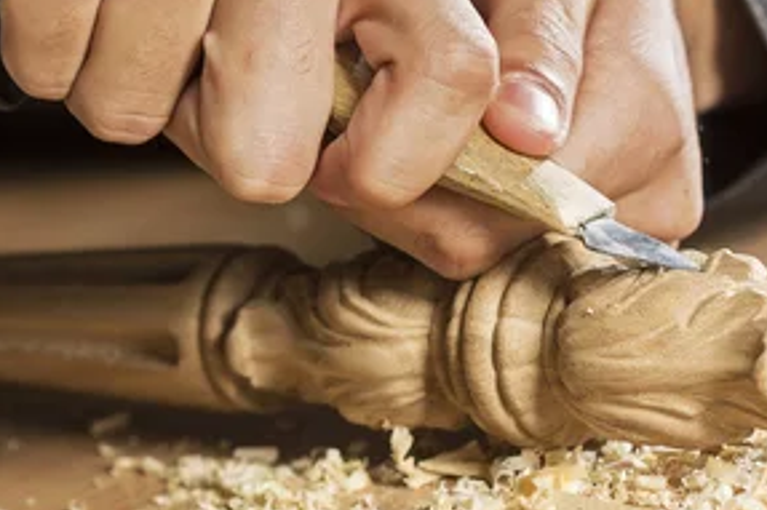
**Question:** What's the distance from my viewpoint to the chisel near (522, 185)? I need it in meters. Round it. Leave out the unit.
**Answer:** 0.63

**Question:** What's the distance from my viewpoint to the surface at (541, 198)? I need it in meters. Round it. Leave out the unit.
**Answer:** 0.63

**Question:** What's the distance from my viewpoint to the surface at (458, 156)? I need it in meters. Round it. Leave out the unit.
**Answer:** 0.63

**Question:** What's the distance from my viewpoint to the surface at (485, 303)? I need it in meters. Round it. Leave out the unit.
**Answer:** 0.65

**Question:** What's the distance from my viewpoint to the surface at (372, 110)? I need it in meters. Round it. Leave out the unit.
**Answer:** 0.63

